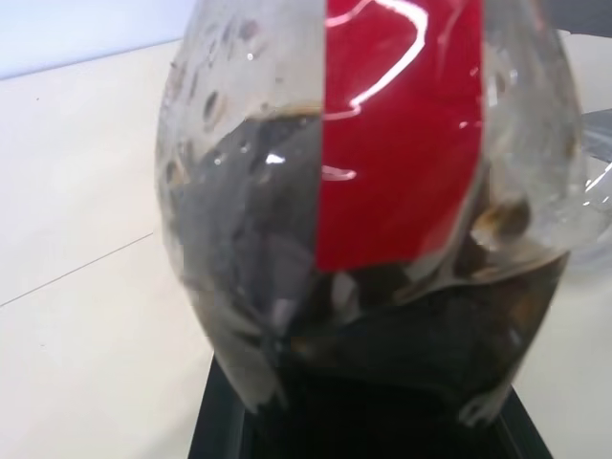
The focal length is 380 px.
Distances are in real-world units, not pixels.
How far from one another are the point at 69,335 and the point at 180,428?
3.06 inches

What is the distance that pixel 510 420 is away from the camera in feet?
0.212

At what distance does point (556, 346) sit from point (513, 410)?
13.7 cm

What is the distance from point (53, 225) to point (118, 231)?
0.047m

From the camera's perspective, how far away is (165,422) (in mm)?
150

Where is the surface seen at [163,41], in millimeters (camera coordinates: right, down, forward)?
(-206, -274, 539)

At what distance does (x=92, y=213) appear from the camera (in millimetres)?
250

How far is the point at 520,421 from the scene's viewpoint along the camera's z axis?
0.064 m

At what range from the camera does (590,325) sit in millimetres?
183

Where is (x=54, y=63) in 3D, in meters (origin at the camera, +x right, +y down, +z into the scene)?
(-0.320, -0.213, 0.473)

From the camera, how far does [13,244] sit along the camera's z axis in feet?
0.752

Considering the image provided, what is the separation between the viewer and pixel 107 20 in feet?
1.585

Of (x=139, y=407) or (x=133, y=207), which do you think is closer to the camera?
(x=139, y=407)

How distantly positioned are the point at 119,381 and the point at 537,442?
0.524 ft

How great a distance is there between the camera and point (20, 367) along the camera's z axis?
0.168 metres

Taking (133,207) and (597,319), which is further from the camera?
(133,207)

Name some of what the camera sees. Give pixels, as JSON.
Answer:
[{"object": "dark brown drink", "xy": [402, 354]}]

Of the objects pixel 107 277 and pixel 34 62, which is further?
pixel 34 62
